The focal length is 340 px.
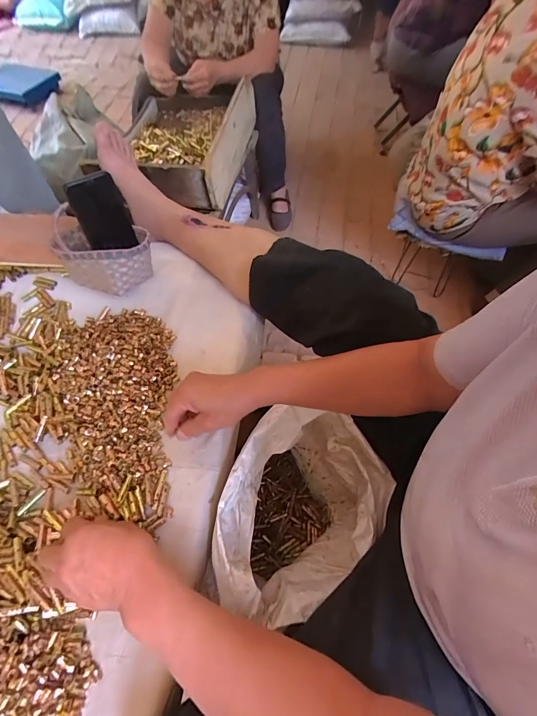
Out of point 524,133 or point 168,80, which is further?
point 168,80

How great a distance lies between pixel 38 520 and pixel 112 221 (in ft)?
1.518

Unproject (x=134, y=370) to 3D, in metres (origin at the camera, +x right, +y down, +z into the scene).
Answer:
(-0.211, 0.020, 0.535)

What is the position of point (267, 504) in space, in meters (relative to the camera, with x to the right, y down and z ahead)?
(-0.003, 0.339, 0.788)

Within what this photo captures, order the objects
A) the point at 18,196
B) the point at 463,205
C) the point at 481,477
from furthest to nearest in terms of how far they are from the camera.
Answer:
the point at 463,205 > the point at 18,196 > the point at 481,477

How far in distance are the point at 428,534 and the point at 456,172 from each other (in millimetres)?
977

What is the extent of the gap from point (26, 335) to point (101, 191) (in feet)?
0.938

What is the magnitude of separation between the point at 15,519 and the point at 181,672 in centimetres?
30.8

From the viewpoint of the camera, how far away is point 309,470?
753mm

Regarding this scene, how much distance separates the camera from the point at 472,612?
0.901ft

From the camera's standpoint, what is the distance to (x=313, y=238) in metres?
1.522

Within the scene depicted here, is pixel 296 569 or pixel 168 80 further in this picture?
pixel 168 80

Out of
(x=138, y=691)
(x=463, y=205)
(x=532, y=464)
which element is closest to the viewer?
(x=532, y=464)

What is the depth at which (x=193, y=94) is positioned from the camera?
109.3 cm

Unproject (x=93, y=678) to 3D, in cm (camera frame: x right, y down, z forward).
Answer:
(-19.0, 34.8, 36.9)

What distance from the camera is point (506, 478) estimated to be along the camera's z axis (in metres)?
0.265

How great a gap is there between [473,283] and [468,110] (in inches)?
25.47

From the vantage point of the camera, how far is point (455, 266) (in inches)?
50.39

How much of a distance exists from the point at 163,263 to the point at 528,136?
2.987 ft

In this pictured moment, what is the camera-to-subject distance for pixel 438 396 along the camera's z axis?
16.50 inches

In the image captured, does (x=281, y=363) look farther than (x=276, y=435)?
Yes

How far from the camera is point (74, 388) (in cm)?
52.6

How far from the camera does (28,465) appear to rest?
1.627 ft
